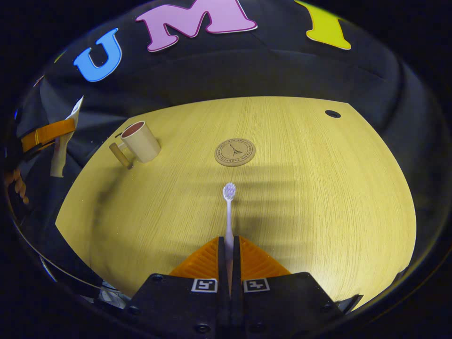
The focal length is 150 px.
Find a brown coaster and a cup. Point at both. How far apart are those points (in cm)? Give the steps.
Brown coaster: at (235, 151), depth ≈ 34.2 cm
Cup: at (139, 141), depth ≈ 33.3 cm
Difference across the image ≈ 24.1 cm
Depth difference = 34.2 - 33.3 = 0.9 cm
Total distance = sqrt(difference across the image^2 + depth difference^2) = sqrt(24.1^2 + 0.9^2) = 24.1 cm
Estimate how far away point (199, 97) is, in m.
0.557
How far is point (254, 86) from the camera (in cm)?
46.9
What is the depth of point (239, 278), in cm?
7.3
